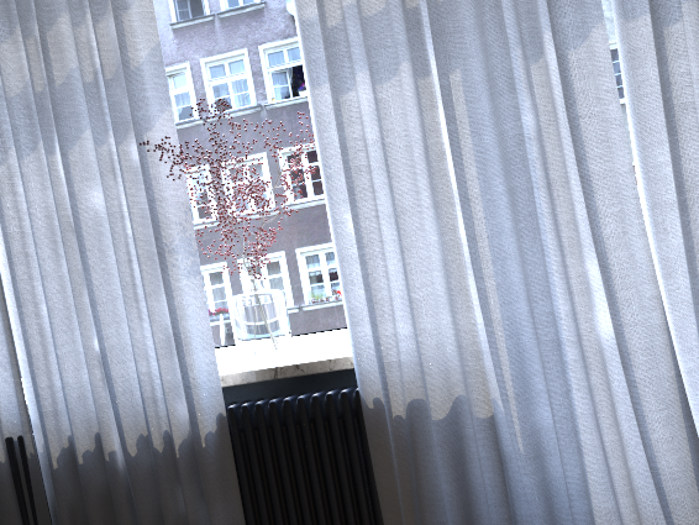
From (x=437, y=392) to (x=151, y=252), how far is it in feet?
3.19

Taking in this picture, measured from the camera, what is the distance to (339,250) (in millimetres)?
3189

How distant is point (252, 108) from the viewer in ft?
12.1

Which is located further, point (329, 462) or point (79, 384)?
point (79, 384)

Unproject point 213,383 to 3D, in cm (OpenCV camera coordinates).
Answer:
(-41, 37, 335)

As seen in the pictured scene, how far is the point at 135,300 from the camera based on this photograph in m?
3.38

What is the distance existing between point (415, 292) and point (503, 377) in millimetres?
345

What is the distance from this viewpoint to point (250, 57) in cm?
369

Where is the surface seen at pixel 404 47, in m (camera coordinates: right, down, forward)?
(0.16, -0.60, 3.12)

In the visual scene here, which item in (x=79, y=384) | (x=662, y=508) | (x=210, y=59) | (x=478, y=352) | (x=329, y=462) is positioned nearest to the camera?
(x=662, y=508)

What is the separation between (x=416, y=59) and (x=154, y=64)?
0.82 metres

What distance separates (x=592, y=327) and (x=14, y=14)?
78.5 inches

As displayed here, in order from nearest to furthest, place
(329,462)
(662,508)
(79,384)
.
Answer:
(662,508) → (329,462) → (79,384)

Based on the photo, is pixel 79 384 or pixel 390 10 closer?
pixel 390 10

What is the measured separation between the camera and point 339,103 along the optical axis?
3131mm

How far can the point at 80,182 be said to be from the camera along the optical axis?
3.42 metres

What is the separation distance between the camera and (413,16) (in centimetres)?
305

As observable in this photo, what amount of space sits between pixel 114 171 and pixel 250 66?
23.8 inches

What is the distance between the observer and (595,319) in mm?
2929

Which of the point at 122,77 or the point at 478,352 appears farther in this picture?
the point at 122,77

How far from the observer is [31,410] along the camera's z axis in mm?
3545

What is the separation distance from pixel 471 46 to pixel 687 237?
0.79 metres

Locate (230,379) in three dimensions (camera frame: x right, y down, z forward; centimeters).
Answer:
(-37, 37, 346)
